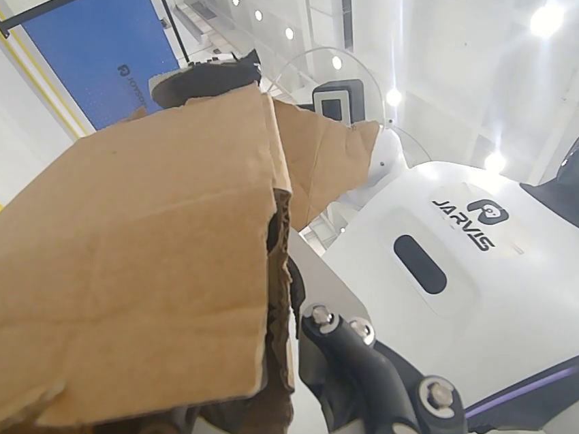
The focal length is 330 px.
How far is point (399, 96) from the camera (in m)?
5.033
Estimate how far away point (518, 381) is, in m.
0.255
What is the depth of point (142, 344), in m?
0.063
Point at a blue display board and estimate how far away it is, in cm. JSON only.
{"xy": [103, 45], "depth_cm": 235.9}
